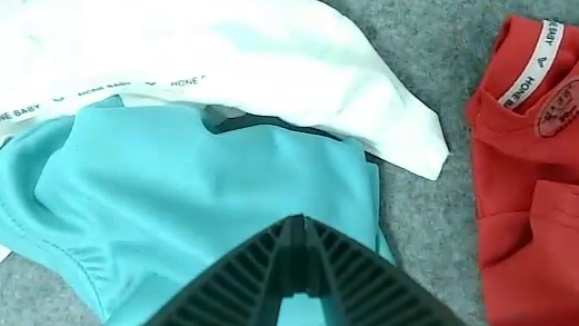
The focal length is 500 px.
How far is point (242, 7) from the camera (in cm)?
23.4
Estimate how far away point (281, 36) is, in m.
0.24
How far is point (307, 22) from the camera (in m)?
0.25
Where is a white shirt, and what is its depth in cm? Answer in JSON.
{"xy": [201, 46], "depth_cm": 22.3}
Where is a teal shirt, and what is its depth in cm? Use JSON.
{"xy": [192, 200], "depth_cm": 21.6}
